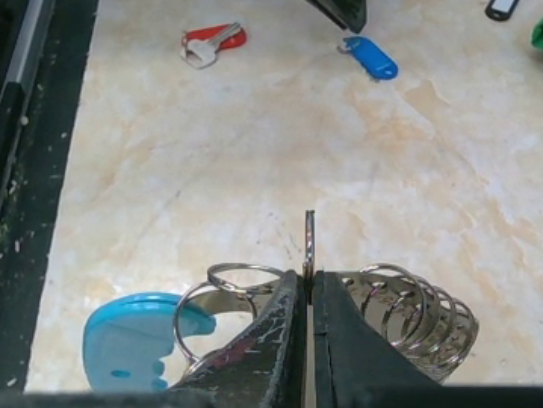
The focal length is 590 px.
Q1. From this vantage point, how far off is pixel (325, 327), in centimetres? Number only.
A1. 10.3

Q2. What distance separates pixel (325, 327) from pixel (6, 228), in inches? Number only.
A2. 12.7

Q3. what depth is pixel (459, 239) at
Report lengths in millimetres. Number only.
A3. 355

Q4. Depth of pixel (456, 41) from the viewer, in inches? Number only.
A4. 18.1

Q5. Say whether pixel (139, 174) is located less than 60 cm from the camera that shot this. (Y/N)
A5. Y

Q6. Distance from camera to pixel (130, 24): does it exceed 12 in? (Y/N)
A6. Y

